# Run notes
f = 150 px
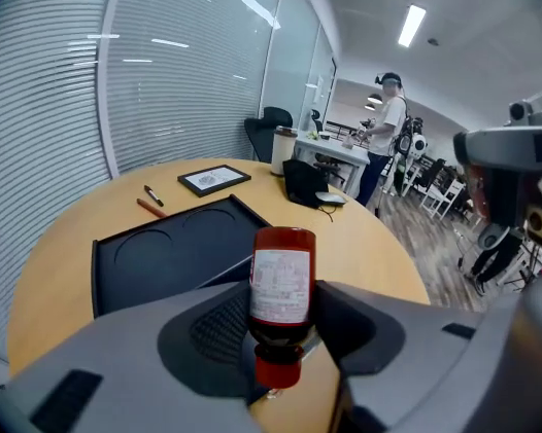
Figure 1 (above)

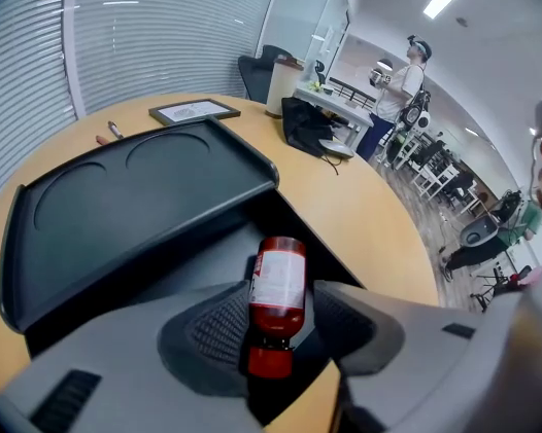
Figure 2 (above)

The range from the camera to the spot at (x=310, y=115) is 38.7 centimetres.
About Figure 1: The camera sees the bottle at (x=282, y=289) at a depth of 8.3 centimetres.
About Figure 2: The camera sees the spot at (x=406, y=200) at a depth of 197.1 centimetres.
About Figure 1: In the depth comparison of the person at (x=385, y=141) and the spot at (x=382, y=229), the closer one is the spot at (x=382, y=229).
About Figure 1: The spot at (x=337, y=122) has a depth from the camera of 356.3 centimetres.
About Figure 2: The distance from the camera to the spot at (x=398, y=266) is 20.3 centimetres.
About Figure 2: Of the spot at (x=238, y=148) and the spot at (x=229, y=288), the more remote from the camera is the spot at (x=238, y=148).
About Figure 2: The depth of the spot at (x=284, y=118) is 35.7 centimetres.
